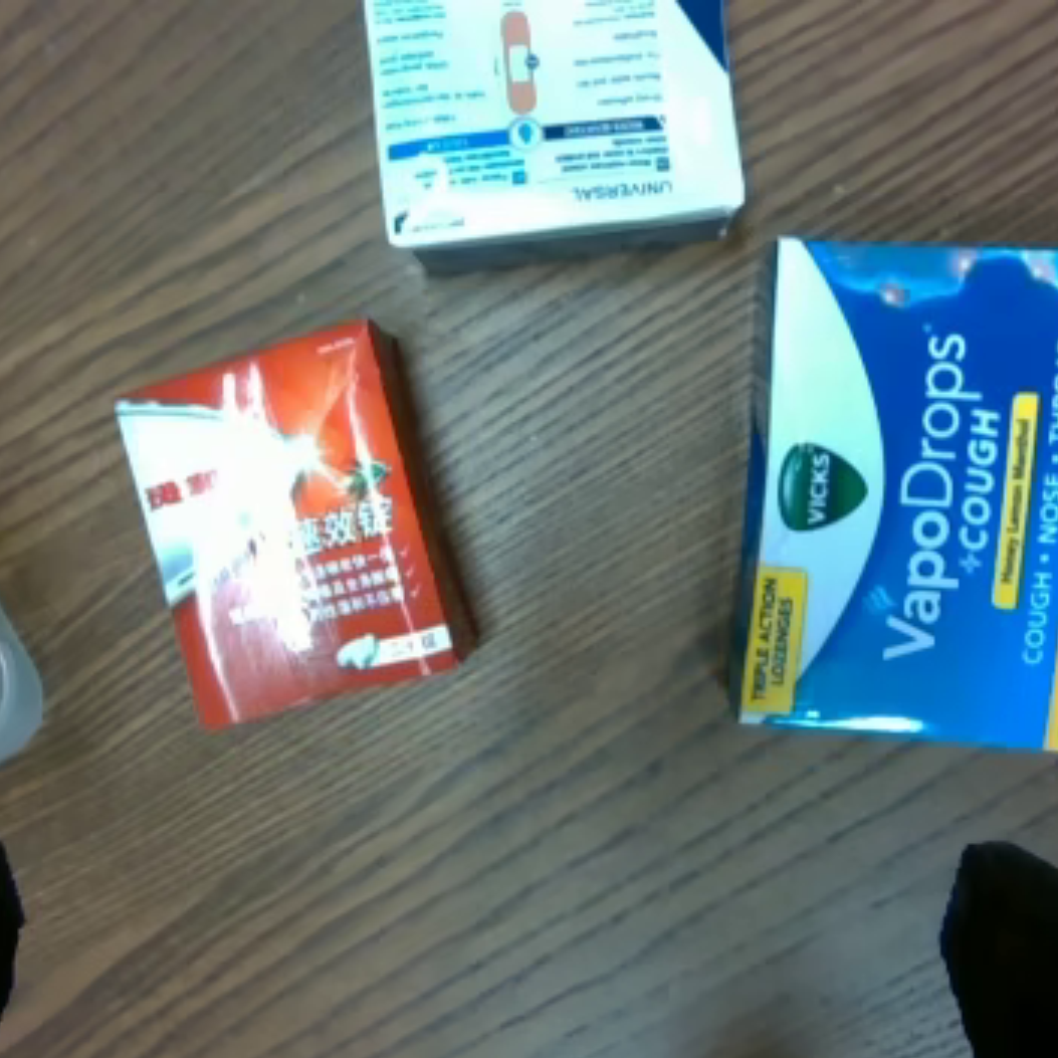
(1) width of the red cardboard box?
Solution: about 6.9 centimeters
(2) Give me the range from the camera to the red cardboard box.
Solution: about 23.7 centimeters
